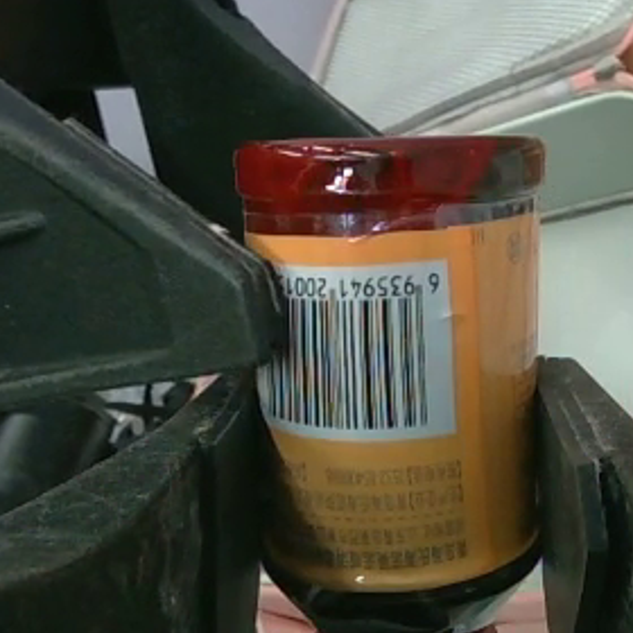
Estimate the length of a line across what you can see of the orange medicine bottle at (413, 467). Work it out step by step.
True size: about 3.6 cm
Opposite edges: (272, 467), (532, 467)
Size in pixels = 532 - 272 = 260 px
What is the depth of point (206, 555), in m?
0.097
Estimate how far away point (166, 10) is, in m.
0.183
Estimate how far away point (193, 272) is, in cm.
11.2
